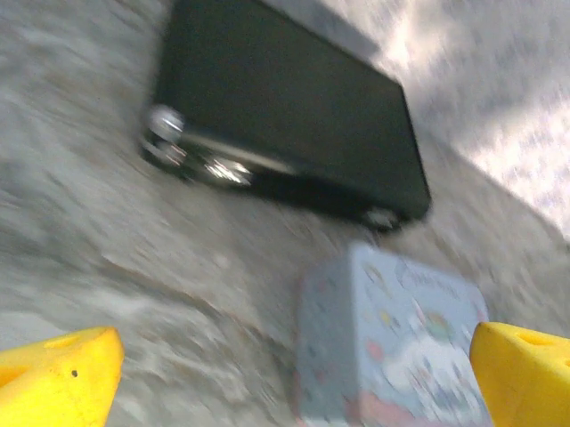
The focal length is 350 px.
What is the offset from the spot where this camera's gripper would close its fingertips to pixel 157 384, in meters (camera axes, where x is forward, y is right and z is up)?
(0.131, -0.087, -0.075)

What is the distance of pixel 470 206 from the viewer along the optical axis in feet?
1.88

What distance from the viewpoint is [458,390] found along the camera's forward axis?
266 mm

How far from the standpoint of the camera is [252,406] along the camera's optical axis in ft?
0.82

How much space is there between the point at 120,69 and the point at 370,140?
0.25 meters

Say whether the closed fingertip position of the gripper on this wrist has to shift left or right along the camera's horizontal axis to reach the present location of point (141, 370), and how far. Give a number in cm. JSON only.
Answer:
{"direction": "left", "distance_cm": 9.6}

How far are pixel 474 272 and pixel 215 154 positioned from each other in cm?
41.8

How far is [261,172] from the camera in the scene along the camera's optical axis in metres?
0.28

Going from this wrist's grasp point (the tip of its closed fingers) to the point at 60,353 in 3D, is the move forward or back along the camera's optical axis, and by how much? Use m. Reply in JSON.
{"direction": "back", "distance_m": 0.019}

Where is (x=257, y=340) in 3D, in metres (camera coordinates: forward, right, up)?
(0.274, -0.025, -0.099)

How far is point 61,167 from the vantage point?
24.5 cm

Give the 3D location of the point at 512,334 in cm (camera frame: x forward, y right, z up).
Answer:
(7.9, 5.1, -2.8)

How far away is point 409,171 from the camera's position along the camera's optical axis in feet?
1.25

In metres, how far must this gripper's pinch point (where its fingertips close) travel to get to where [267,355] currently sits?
0.20

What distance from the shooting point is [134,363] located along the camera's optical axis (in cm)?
22.2

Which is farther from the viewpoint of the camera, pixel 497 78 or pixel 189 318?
pixel 497 78

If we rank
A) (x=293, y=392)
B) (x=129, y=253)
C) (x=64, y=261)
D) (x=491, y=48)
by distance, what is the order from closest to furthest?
(x=64, y=261) < (x=129, y=253) < (x=293, y=392) < (x=491, y=48)

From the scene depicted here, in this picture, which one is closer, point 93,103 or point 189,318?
point 189,318

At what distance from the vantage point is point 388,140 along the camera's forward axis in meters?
0.38

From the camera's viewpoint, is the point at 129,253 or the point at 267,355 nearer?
the point at 129,253

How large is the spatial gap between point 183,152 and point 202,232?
0.228 feet

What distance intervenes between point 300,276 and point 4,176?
9.20 inches

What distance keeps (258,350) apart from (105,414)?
19.4 centimetres

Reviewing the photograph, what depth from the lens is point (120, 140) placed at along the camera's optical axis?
0.915 ft

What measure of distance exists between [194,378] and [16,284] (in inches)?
4.91

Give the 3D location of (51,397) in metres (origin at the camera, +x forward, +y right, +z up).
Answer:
(0.068, -0.047, -0.036)

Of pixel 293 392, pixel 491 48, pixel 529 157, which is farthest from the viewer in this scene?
pixel 529 157
